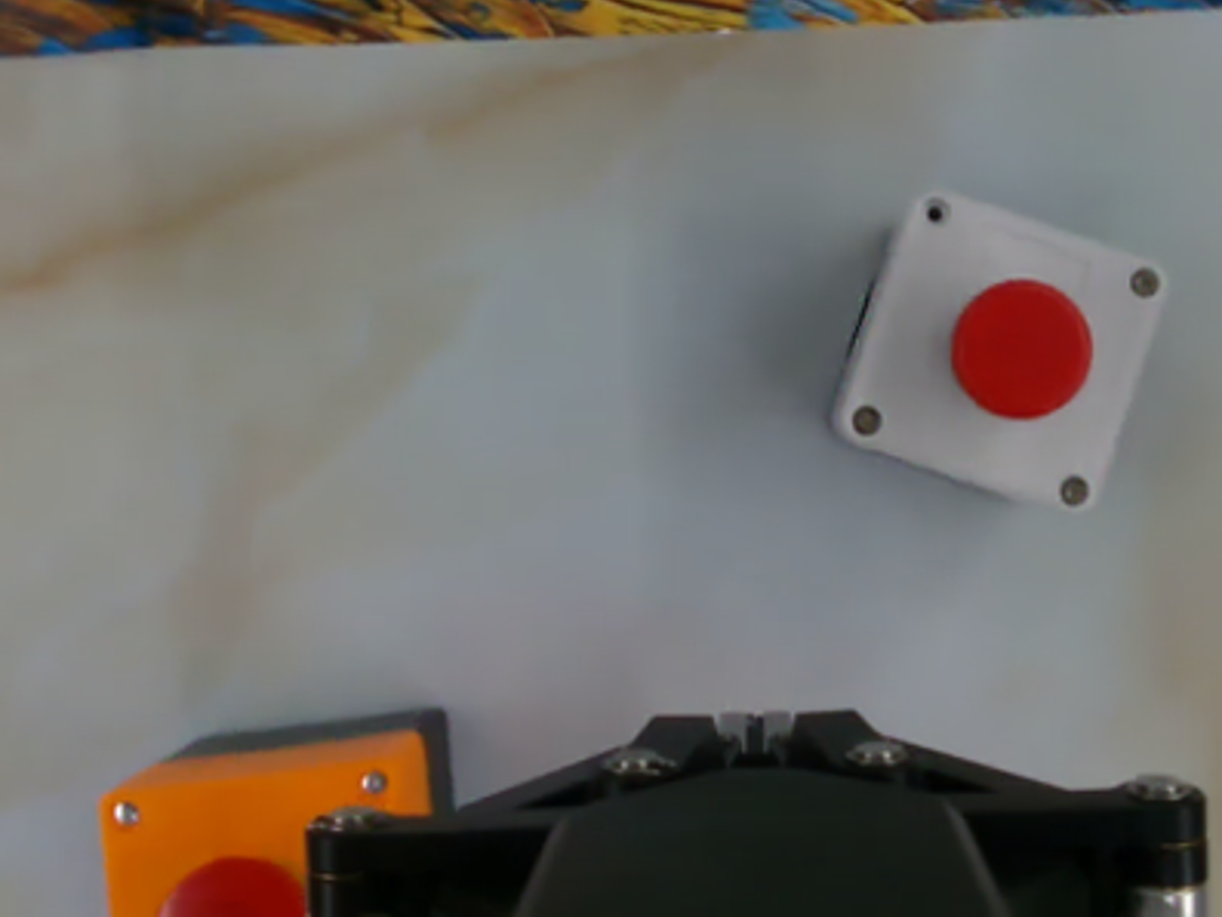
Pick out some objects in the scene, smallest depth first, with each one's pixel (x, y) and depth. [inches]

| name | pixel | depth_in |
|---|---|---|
| white box with red button | [1001, 352] | 13.5 |
| orange box with red button | [213, 829] | 14.4 |

